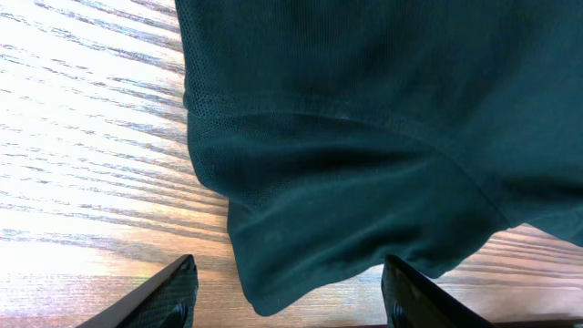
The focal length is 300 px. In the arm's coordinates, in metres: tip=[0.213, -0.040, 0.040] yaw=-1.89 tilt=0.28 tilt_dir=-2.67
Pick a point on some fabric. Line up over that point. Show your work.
Fabric: pixel (385, 113)
Where the gripper would land: (268, 175)
Error right in the picture ≈ 0.053 m
Error up in the picture ≈ 0.024 m
Picture right, in the arm's axes = (cos(yaw), sin(yaw)) = (cos(-1.89), sin(-1.89)) = (-0.314, -0.949)
Picture up, in the arm's axes = (-sin(yaw), cos(yaw)) = (0.949, -0.314)
Move = error right * picture right + error up * picture up = 0.053 * (-0.314, -0.949) + 0.024 * (0.949, -0.314) = (0.006, -0.058) m
Goal = tip + move = (0.213, -0.040) + (0.006, -0.058) = (0.219, -0.098) m
Distance to move = sqrt(0.006^2 + (-0.058)^2) = 0.058 m
Lined up to begin with (within 0.02 m)? 0.058 >= 0.02, so no
